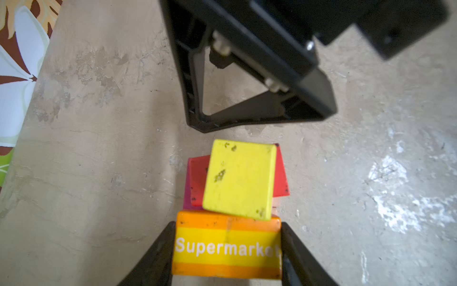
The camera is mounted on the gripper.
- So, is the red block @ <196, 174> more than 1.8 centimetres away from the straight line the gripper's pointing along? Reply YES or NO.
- YES
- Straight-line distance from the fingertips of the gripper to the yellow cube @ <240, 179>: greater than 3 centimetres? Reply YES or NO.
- YES
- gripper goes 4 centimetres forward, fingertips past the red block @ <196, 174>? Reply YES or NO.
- YES
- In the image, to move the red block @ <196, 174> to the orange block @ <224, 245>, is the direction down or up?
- down
